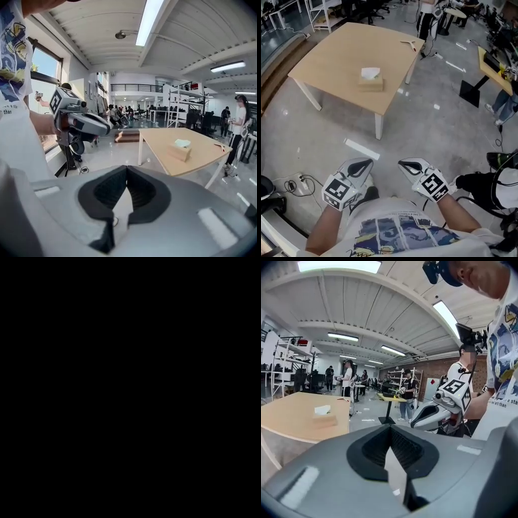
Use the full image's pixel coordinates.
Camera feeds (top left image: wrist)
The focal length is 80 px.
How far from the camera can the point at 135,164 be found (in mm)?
1489

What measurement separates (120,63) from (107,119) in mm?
2344

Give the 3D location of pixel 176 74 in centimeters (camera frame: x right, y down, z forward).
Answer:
(200.7, -225.0, 246.4)

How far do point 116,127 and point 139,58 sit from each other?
2.749 metres

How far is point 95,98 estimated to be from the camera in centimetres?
209.1

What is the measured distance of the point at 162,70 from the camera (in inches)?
94.04

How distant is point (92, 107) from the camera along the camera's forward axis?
73.03 inches

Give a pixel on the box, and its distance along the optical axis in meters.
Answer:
[180, 151], 0.461 meters

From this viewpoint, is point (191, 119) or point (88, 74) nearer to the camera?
point (191, 119)

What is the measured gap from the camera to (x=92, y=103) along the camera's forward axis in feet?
6.179

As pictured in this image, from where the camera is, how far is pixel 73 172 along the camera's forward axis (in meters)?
1.102

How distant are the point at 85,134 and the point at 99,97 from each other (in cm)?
308.8

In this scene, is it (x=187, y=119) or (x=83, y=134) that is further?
(x=187, y=119)

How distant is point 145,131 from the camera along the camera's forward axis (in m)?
1.166

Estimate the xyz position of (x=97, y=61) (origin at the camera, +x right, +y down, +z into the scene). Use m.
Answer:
(-1.056, -2.309, 1.991)

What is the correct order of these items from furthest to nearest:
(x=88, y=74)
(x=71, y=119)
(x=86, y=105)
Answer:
(x=88, y=74)
(x=86, y=105)
(x=71, y=119)

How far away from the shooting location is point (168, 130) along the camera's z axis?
1.201 metres

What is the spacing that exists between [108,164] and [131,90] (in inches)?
208.64
